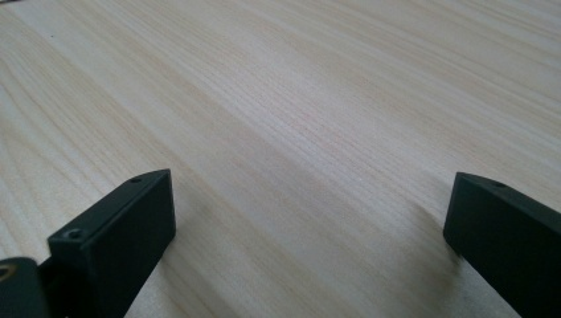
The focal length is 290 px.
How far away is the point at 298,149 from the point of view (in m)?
0.113

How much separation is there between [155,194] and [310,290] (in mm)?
56

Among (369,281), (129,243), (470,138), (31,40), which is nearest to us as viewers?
(129,243)

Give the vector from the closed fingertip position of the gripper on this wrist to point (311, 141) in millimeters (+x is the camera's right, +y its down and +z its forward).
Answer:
(4, -14, 2)

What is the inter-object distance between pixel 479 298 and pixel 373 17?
0.431 feet

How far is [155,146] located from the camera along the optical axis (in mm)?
113

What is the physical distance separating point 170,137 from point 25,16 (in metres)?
0.112

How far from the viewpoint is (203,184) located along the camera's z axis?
4.18 inches

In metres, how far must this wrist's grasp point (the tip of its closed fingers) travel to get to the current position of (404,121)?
0.049

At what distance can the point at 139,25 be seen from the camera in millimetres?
145

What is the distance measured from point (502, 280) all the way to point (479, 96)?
0.087 metres

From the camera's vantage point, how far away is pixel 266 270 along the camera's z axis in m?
0.093

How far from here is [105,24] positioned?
0.145 m

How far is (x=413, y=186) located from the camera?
106 mm

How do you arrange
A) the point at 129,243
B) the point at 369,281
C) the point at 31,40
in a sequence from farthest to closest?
1. the point at 31,40
2. the point at 369,281
3. the point at 129,243

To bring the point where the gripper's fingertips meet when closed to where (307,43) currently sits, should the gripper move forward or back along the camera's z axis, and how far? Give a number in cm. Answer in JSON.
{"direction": "forward", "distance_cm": 2.7}

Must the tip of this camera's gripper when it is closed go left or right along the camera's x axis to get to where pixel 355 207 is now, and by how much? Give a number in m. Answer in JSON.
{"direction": "right", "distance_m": 0.018}

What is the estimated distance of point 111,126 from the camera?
118 millimetres

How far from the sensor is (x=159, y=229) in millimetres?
72

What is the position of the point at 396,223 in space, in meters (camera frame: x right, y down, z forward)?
(0.040, 0.022, 0.100)

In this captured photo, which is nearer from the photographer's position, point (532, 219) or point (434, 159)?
point (532, 219)

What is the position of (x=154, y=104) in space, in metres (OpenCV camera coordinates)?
(-0.054, -0.023, 0.123)

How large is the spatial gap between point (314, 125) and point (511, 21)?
0.401ft

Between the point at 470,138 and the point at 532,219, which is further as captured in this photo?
the point at 470,138

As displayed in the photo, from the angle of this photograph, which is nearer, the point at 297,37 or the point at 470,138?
the point at 470,138

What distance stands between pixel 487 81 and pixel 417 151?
5.4cm

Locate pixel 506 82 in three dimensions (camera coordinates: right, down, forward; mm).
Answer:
(102, -34, 128)
